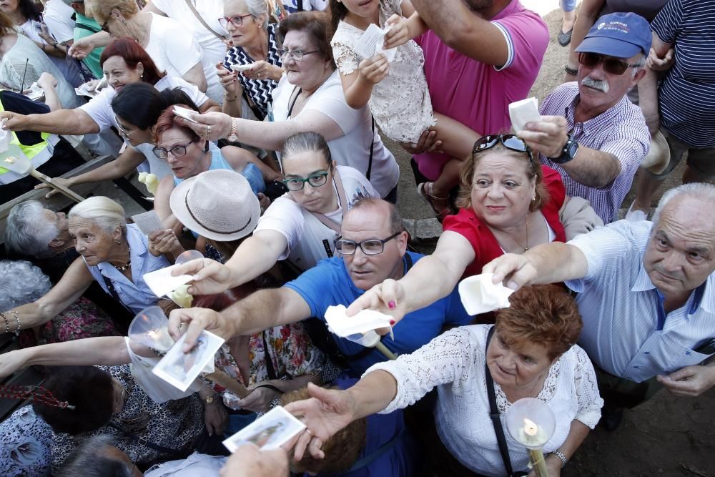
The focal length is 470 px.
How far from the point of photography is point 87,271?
294 cm

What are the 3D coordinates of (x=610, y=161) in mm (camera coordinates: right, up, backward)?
(1206, 365, -2236)

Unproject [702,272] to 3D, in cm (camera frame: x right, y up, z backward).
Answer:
(136, -13, -185)

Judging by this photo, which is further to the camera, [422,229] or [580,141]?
[422,229]

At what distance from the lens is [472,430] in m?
2.07

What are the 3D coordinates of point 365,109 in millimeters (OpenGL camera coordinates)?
(52, 820, -2984)

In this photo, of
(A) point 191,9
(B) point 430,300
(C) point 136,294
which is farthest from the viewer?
(A) point 191,9

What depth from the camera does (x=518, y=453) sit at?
6.83 feet

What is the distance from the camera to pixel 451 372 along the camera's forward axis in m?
1.96

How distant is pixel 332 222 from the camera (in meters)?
2.65

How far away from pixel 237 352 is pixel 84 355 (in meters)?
0.74

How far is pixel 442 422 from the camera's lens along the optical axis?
2281 millimetres

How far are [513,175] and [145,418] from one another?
7.22 feet

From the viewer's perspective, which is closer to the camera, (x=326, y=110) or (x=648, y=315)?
(x=648, y=315)

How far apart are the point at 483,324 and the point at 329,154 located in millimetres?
1236

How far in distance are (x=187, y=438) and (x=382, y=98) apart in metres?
2.21

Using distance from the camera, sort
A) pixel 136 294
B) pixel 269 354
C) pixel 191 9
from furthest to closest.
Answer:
pixel 191 9 → pixel 136 294 → pixel 269 354

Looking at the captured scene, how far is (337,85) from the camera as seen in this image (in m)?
2.86

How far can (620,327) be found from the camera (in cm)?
219

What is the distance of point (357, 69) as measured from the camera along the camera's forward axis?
2.58 meters

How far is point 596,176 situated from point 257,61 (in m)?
2.44

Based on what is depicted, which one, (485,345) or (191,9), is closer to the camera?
(485,345)

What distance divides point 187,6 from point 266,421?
412 cm
